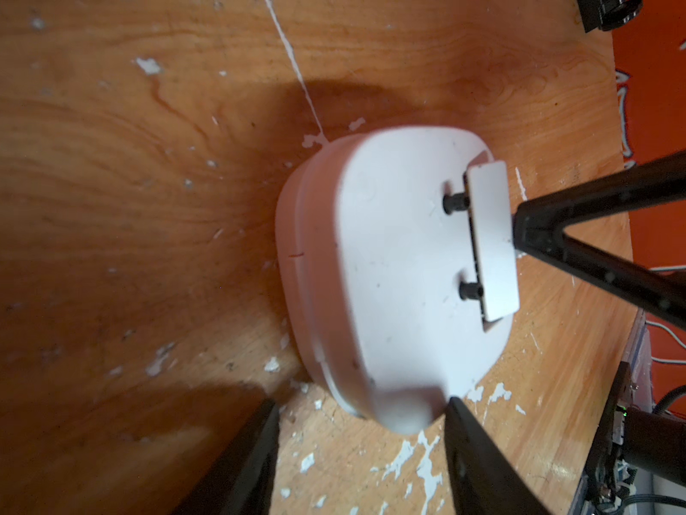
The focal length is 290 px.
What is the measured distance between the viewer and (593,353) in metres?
0.319

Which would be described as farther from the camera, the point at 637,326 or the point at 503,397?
the point at 637,326

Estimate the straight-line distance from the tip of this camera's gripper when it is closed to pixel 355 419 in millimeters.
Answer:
29

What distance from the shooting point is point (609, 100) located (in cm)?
36.9

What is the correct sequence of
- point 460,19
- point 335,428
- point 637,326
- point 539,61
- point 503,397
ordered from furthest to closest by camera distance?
point 637,326 > point 539,61 > point 503,397 > point 460,19 > point 335,428

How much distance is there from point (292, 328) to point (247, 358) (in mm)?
16

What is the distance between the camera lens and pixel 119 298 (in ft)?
0.253

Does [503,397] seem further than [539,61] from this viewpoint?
No

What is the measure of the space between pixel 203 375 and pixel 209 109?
7.4cm

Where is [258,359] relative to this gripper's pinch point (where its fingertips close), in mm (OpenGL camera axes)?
(-34, 17, -1)

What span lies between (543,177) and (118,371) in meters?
0.291

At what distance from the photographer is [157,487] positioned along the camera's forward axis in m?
0.083

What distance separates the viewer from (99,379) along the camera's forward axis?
75mm

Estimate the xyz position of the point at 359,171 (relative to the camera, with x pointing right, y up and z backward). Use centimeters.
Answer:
(0.5, 2.2, -7.8)

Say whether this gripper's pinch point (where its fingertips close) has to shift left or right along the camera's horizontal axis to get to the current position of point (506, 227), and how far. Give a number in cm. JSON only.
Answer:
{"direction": "right", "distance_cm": 5.6}

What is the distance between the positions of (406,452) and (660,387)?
2.528ft

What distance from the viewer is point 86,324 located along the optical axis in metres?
0.074

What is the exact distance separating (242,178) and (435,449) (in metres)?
0.154

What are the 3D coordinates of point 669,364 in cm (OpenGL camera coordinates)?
(64.8, -19.9, -53.4)

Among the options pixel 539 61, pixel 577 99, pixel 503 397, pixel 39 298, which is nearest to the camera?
pixel 39 298

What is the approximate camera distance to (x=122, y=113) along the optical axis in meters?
0.077

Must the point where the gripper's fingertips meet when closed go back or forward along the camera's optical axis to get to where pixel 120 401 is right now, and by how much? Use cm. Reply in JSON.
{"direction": "back", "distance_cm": 1.9}

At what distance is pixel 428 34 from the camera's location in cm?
14.7

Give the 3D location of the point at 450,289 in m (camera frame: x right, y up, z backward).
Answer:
(0.037, -0.010, -0.096)

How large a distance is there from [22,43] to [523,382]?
0.284 m

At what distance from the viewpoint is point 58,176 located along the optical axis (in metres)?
0.071
